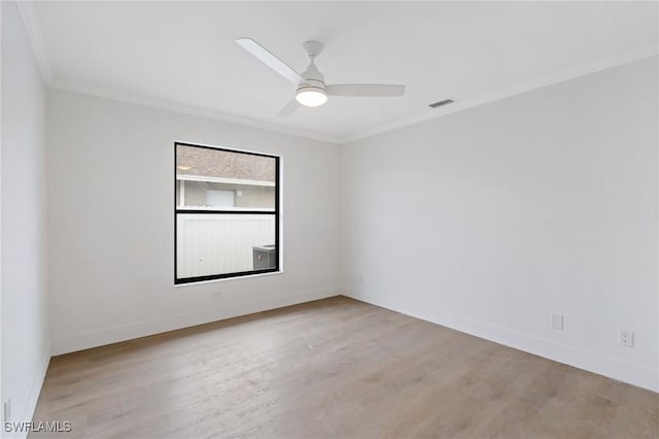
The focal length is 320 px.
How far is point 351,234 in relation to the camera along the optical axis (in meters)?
5.06

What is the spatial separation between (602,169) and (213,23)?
3.20 meters

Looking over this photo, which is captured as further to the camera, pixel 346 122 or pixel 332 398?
pixel 346 122

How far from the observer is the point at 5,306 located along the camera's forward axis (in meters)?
1.60

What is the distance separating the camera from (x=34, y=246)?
2.36 m

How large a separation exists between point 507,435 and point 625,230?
1.87m

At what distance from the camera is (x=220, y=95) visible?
3355 mm

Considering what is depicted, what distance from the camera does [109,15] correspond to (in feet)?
6.71

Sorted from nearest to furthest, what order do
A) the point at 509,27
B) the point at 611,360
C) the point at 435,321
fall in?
the point at 509,27 < the point at 611,360 < the point at 435,321

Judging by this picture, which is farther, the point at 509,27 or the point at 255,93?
the point at 255,93

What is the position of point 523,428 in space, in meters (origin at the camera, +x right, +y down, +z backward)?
(1.20, 1.28, -1.99)

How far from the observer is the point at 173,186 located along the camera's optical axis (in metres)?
3.65

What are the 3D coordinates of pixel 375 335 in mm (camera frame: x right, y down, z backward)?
(498, 1258, -3504)

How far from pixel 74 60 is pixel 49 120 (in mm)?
720

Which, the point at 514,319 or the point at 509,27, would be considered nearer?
the point at 509,27

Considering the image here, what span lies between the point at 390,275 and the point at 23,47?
4.12 metres

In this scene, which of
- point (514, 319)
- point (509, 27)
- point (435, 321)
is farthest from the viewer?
point (435, 321)

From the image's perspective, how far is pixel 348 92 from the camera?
2.41 m

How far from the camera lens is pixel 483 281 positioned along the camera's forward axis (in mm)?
3457

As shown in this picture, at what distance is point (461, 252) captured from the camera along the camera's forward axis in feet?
12.0

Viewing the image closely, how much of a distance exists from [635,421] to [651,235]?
1.32 metres

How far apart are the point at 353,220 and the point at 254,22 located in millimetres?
3303

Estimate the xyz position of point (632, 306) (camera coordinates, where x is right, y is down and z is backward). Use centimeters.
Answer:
(238, 68, -253)
